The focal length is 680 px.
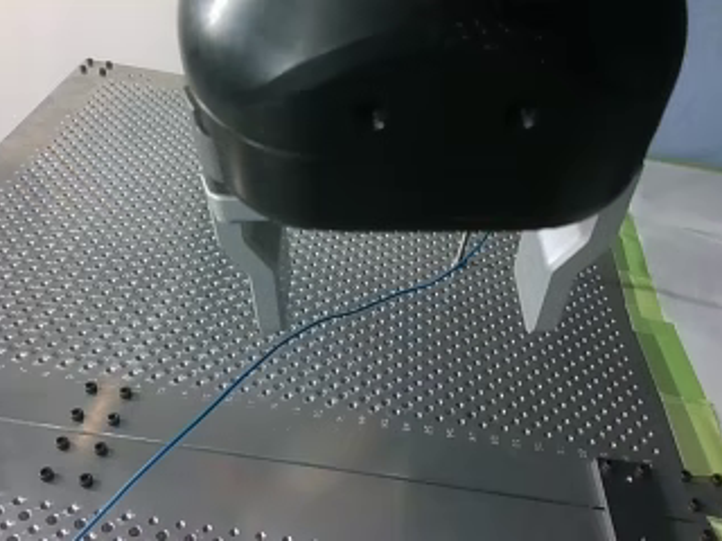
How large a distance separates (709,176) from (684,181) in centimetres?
6.3

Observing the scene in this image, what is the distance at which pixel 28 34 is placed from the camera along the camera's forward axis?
156.0 cm

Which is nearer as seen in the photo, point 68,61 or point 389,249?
point 389,249

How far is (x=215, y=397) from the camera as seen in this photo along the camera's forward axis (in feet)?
1.971

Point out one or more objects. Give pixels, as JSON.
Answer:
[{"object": "blue cable", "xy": [249, 370]}]

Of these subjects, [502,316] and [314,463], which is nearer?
[314,463]

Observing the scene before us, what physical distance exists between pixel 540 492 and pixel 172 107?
757 millimetres

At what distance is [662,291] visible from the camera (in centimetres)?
83.4

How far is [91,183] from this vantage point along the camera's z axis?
0.837m

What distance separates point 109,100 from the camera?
1014mm

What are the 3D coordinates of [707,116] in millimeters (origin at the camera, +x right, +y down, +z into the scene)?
(634, -283, 1279)

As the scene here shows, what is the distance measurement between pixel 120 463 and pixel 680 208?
84.8 cm

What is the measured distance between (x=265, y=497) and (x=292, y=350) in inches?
6.47

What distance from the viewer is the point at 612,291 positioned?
816 millimetres

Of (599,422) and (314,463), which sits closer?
(314,463)

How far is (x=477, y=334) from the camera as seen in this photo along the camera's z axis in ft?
2.366

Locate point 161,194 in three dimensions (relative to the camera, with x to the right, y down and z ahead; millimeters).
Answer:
(-244, -92, 838)

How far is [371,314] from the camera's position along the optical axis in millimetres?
720
